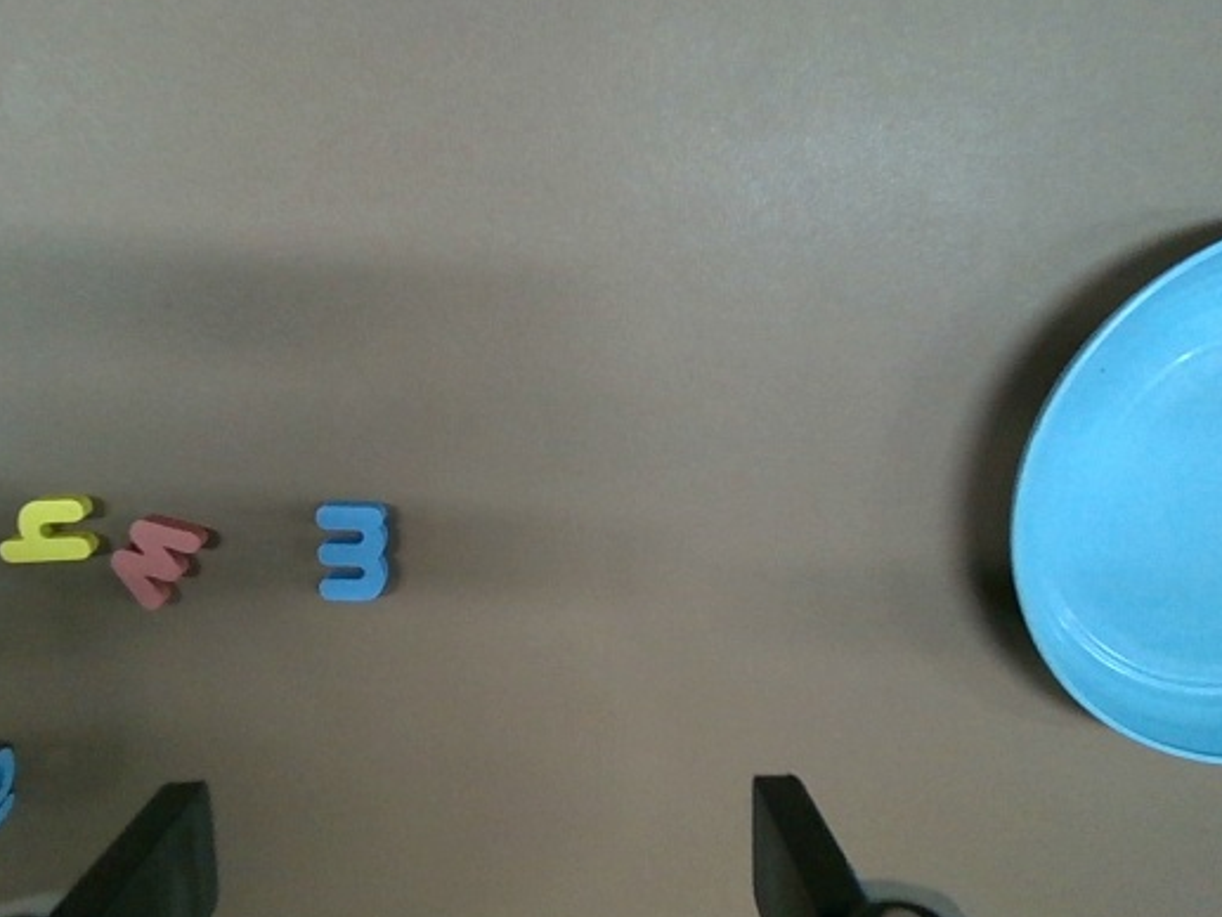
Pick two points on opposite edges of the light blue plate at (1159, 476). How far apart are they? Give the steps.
Actual size ≈ 16.7 cm
Edge pixels: (1154, 282), (1154, 745)
Apparent size = 745 − 282 = 463 px
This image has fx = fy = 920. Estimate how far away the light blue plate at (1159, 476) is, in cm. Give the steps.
Distance from the camera = focal length × actual size / apparent size = 920 × 16.7 / 463 = 33.2 cm
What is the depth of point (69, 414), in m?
0.33
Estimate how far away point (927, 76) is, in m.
0.30
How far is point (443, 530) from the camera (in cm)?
33.5
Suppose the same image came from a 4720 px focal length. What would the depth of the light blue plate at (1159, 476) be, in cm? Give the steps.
Distance from the camera = focal length × actual size / apparent size = 4720 × 16.7 / 463 = 170.2 cm
